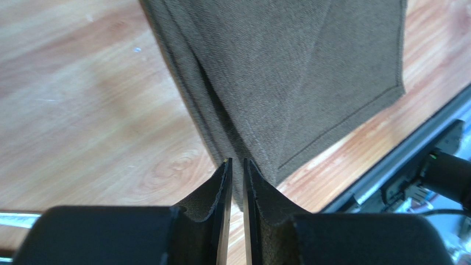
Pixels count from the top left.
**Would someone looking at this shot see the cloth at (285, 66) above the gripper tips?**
yes

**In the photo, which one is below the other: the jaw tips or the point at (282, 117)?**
the jaw tips

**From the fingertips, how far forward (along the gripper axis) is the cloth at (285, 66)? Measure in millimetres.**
91 millimetres

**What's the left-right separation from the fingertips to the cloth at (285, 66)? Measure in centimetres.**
3.9 centimetres right

